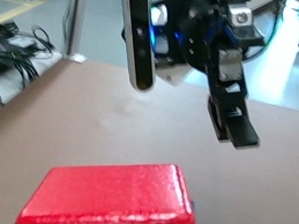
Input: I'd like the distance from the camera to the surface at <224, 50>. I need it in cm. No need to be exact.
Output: ~45cm
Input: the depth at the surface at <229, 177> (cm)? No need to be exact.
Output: ~95cm
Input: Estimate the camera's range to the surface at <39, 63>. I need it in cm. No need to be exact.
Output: ~131cm
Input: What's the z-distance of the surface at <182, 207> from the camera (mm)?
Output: ~136mm
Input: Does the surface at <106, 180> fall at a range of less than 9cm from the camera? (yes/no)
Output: No
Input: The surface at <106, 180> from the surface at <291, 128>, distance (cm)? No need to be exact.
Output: ~118cm
